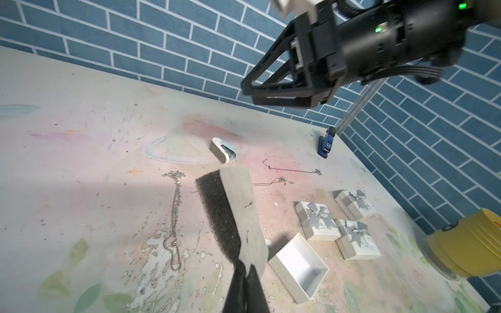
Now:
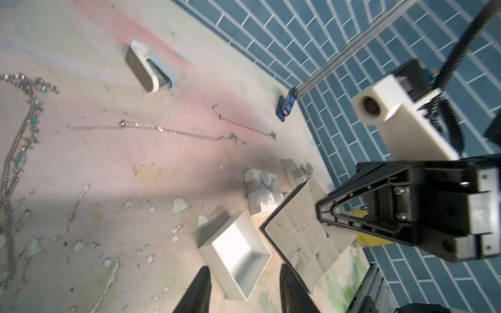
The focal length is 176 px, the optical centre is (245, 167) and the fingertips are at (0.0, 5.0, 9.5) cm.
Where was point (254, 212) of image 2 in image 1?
[308, 236]
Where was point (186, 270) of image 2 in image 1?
[261, 276]
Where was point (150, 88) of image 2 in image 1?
[224, 161]
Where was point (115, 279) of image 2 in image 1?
[222, 275]
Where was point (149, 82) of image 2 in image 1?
[223, 158]
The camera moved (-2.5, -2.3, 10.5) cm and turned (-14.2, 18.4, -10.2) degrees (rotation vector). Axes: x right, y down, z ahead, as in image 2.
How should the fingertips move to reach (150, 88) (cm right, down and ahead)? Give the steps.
In image 1: (224, 161)
Lens distortion: small
Without the rotation = (224, 161) rotated by (14.2, -18.4, 10.2) degrees = (166, 103)
Disparity in x = 166 - 150 = 16 px
Pixels from centre = 166 - 245 = -79 px
Depth = (focal length × move right - pixels from centre × move ahead) / disparity = (176 × (-2.5) - (-79) × 10.5) / 16 = (-440 - (-829.5)) / 16 = 389.5 / 16 = 24.3 cm
Right of the camera ≈ -13.0 cm
Down from the camera ≈ -10.4 cm
From the fingertips = (right, down, depth) - fingertips = (-13.0, -10.4, 24.3) - (0.0, 5.0, 9.5) = (-13.0, -15.4, 14.8) cm
Between the fingers? no
